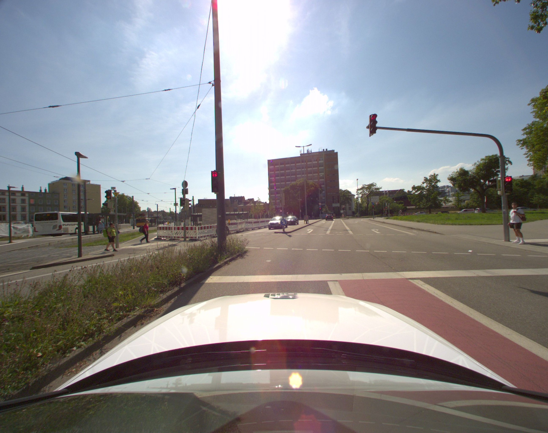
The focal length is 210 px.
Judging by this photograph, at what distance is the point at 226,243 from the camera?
778cm

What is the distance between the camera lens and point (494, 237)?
1135 cm

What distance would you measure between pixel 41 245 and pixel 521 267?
1067 inches

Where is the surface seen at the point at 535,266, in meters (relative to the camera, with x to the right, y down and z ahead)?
(7.05, 1.39, 5.60)

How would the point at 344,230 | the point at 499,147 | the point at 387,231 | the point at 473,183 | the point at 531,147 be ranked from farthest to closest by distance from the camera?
the point at 473,183 > the point at 531,147 > the point at 344,230 > the point at 387,231 > the point at 499,147

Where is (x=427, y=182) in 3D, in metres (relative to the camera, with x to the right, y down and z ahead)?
(58.42, -12.49, 79.90)

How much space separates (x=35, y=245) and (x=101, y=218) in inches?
630

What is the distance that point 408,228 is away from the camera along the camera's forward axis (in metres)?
19.9

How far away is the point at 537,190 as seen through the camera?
240ft

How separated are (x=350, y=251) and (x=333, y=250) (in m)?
0.75

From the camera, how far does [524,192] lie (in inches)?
2949

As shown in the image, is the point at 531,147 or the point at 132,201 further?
the point at 132,201

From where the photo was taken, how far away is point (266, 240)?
42.5 ft

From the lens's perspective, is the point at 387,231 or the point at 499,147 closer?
the point at 499,147

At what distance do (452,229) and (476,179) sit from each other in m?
33.8

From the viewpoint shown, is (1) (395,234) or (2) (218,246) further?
(1) (395,234)

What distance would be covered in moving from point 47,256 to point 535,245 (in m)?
23.0

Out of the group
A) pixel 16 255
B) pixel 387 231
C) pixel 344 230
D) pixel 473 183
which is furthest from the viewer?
pixel 473 183

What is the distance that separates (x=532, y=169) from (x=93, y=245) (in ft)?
149

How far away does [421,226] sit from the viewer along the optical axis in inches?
793

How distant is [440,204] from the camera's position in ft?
250

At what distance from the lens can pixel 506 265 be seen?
18.8 feet

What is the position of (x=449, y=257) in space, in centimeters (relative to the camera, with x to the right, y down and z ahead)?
(587, 142, 700)
